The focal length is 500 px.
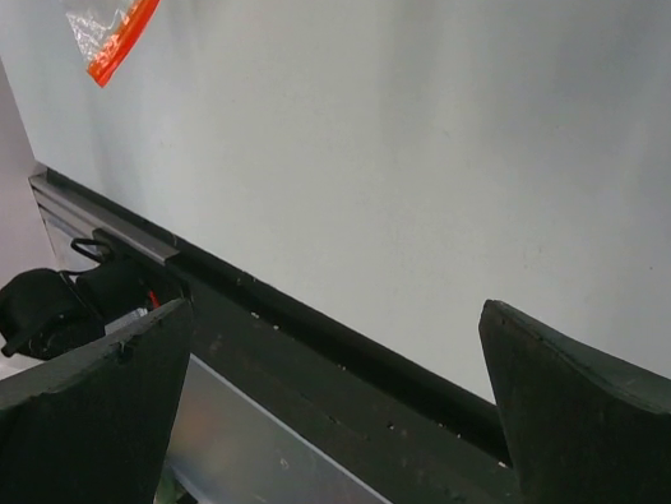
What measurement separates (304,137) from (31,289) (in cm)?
35.7

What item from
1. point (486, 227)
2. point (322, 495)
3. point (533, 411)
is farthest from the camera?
point (322, 495)

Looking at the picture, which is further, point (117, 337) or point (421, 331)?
point (421, 331)

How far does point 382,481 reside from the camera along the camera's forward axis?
42.2 centimetres

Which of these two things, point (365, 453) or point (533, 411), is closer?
point (533, 411)

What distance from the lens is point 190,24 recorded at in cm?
35.2

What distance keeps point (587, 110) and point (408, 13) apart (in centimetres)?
9.7

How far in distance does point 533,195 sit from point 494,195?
2.0cm

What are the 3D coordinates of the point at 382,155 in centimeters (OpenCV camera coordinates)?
(2.7, -5.7, 28.7)

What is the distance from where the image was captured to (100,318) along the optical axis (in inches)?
20.47

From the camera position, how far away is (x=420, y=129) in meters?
0.26

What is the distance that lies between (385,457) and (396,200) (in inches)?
8.90

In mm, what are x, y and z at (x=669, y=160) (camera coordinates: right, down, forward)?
(133, -37, 194)

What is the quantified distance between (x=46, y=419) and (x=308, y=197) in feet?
0.91

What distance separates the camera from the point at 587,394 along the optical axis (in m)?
0.08

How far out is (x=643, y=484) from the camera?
0.225 feet

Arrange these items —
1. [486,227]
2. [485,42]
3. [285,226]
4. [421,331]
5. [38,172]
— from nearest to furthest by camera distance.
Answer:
1. [485,42]
2. [486,227]
3. [421,331]
4. [285,226]
5. [38,172]

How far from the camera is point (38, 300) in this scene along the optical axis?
19.45 inches

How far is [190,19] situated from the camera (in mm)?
350

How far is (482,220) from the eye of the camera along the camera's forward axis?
0.856 ft

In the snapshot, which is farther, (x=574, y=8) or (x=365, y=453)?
(x=365, y=453)

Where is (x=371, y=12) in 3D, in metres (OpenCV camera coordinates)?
(0.019, -0.124, 0.254)

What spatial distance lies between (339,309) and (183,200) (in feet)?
0.64
